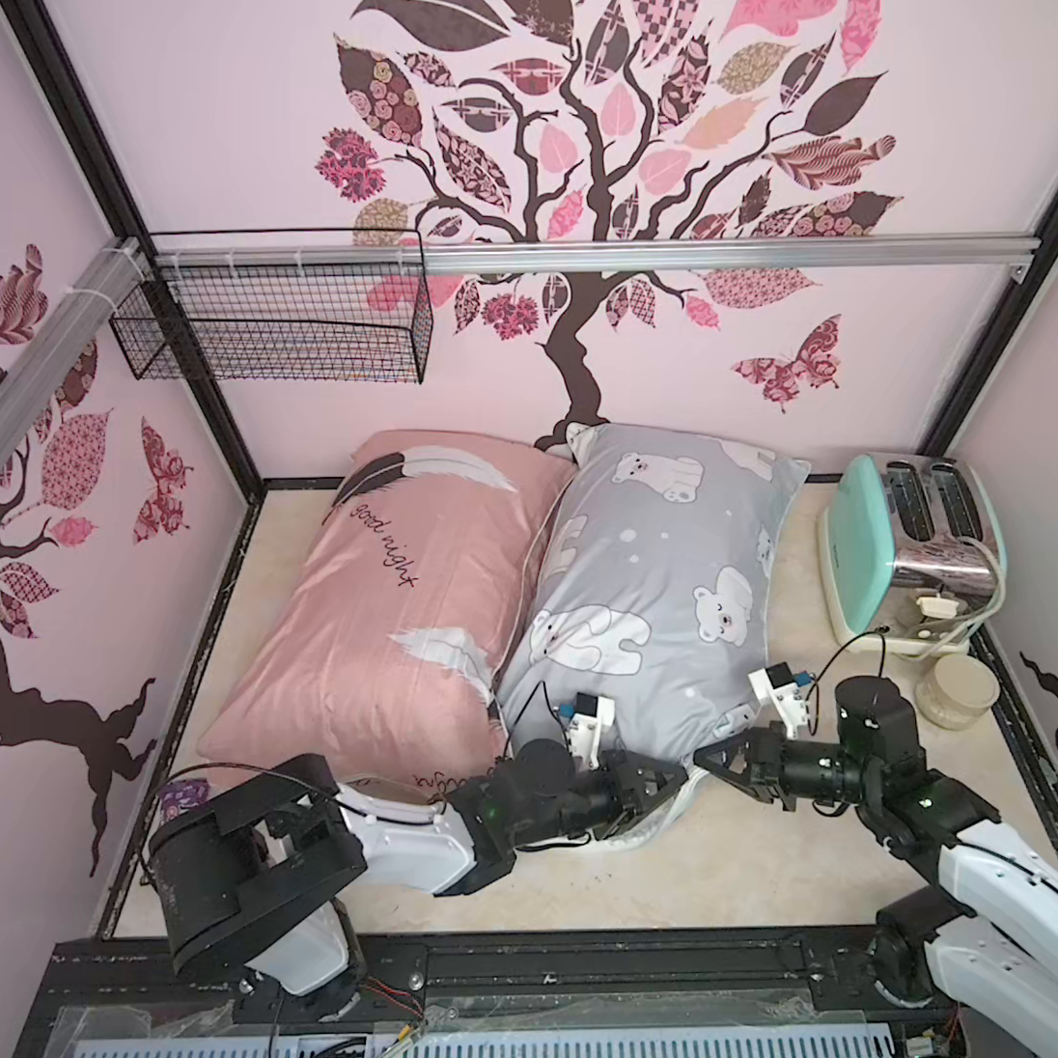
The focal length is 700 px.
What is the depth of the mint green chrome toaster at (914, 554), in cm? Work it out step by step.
Actual size ≈ 24.9 cm
Opposite edges: (821, 554), (1007, 554)
Size in pixels = 1007 − 821 = 186 px
Depth = focal length × actual size / size in pixels = 700 × 24.9 / 186 = 93.7 cm
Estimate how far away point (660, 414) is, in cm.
120.7
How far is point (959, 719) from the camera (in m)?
0.923
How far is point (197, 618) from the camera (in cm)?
111.0
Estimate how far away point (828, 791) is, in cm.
68.5
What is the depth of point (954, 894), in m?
0.577
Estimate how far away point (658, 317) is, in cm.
106.0
